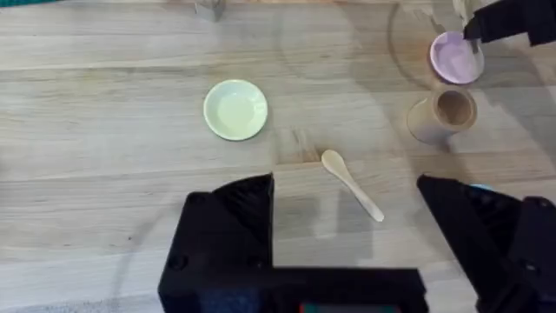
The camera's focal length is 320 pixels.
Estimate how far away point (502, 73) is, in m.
0.46
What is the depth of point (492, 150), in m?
0.44
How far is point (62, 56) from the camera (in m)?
0.40
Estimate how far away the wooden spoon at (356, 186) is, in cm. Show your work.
Real size ≈ 10.9 cm
Opposite edges: (323, 152), (383, 214)
Size in pixels = √((383 − 323)² + (214 − 152)²) = 86 px
Distance from the camera = focal length × real size / size in pixels = 320 × 10.9 / 86 = 40.6 cm
